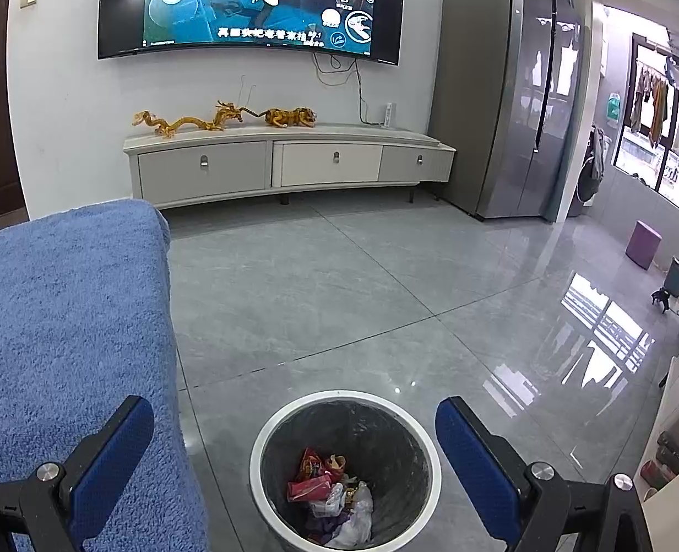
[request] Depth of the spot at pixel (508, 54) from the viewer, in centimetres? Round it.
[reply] 144 centimetres
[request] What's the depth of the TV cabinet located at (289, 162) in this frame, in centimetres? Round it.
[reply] 150 centimetres
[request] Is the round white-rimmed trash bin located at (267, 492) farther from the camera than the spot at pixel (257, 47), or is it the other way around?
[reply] the spot at pixel (257, 47)
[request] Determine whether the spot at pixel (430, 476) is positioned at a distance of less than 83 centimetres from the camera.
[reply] yep
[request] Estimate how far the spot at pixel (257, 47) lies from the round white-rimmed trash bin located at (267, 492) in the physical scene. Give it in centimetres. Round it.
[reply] 168 centimetres
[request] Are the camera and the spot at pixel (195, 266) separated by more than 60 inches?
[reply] nope
